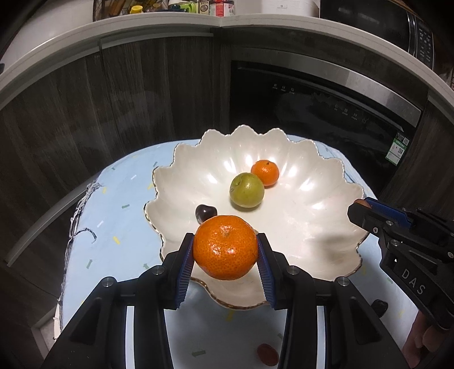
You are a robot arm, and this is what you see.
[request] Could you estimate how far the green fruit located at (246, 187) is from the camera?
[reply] 22.2 cm
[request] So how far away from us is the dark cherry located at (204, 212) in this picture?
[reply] 21.9 cm
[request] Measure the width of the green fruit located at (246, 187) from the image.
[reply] 4.6 cm
